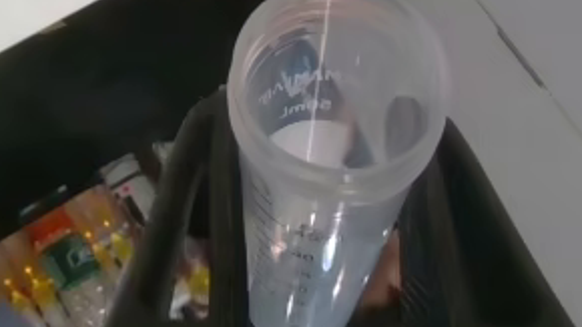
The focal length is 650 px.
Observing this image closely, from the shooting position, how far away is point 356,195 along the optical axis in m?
0.095

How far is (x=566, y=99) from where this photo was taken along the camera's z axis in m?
0.399

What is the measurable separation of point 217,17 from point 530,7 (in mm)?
574

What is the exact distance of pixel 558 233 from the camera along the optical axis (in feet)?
1.579

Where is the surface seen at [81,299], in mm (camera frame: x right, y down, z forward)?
(-327, 212, 1005)

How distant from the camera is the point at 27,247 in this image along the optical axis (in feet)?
3.015

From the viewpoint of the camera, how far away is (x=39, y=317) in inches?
39.51

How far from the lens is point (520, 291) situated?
0.273 feet

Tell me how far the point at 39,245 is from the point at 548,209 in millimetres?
718

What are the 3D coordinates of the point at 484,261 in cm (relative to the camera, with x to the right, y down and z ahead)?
(2.5, 1.3, 8.8)

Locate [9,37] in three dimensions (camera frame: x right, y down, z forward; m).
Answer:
(-0.153, -0.068, 0.344)

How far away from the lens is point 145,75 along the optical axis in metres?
0.951

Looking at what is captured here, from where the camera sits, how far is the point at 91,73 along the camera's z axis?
95.8 cm

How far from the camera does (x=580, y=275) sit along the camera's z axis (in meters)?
0.485
